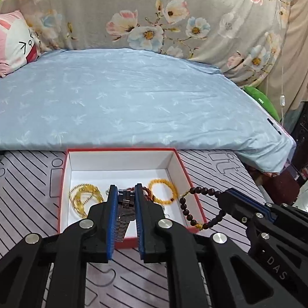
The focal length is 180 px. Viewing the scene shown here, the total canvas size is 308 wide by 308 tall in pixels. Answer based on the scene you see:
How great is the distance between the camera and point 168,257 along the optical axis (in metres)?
0.067

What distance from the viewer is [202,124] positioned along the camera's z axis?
0.560 metres

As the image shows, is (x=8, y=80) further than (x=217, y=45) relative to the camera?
No

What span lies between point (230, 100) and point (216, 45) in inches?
18.72

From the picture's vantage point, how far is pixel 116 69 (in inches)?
30.02

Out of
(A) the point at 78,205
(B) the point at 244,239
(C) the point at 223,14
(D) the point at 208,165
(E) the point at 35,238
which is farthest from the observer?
(C) the point at 223,14

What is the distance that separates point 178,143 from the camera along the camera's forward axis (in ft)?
1.534

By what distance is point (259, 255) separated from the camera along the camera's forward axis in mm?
88

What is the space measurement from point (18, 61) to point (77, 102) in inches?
19.55

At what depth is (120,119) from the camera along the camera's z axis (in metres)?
0.474

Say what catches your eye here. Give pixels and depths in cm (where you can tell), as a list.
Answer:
- silver metal bracelet (124,216)
- pale lilac sheet (15,187): 28.3 cm
- dark beaded bracelet (195,207)
- light blue quilt (125,100): 56.1 cm
- pink cartoon pillow (12,39): 49.3 cm

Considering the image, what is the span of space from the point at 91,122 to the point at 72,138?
7.9 cm

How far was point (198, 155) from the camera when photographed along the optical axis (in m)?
0.494

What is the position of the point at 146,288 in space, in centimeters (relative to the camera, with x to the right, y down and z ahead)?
(-0.1, 21.7, 22.9)

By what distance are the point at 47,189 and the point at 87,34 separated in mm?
945

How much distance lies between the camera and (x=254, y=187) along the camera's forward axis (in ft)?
1.498

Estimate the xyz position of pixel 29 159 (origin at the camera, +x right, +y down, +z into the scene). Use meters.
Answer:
(-0.287, 0.017, 0.341)
